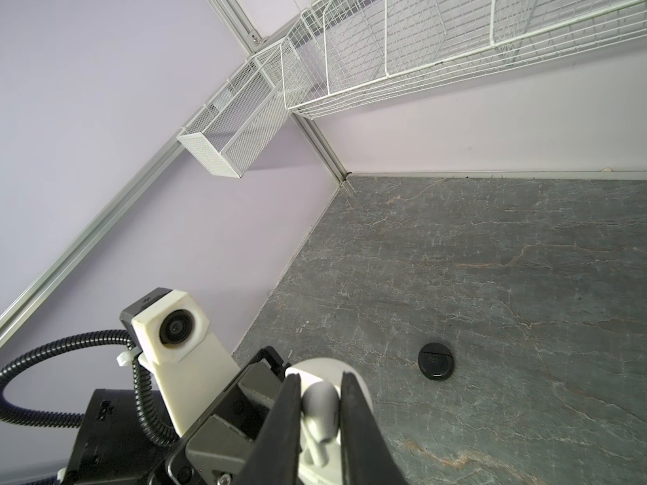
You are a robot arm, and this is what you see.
Input: What does the black round disc located at (434,357) measure across in centimeters?
Output: Approximately 4.7 centimetres
Input: What distance separates the black round disc located at (434,357) from the camera in centimeters?
Output: Approximately 39.1 centimetres
